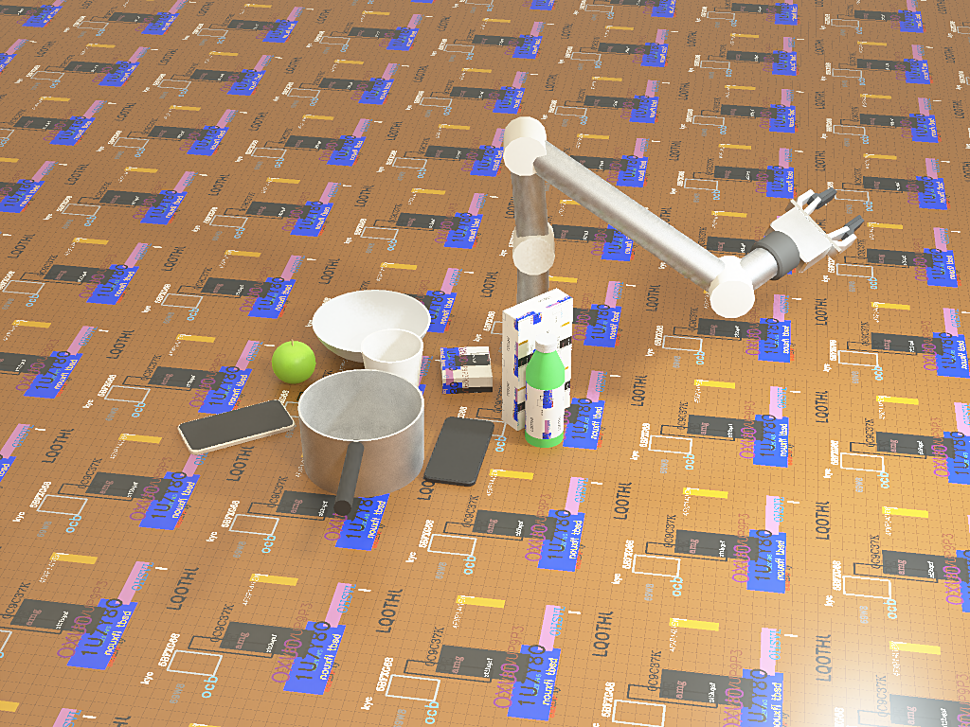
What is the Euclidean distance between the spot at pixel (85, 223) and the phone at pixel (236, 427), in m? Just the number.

0.69

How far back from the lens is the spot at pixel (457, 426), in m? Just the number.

2.42

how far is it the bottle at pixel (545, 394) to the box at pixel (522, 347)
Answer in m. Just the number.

0.07

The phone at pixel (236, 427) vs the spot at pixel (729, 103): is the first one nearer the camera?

Yes

